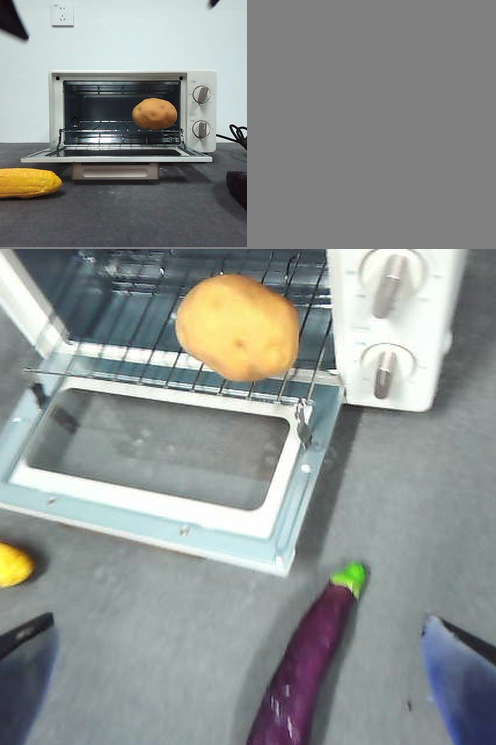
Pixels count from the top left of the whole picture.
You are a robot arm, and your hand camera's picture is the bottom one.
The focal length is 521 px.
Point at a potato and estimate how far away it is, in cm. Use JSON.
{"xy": [239, 327], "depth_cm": 32.9}
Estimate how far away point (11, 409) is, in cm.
54.1
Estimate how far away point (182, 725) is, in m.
0.37
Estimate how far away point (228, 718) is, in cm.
36.4
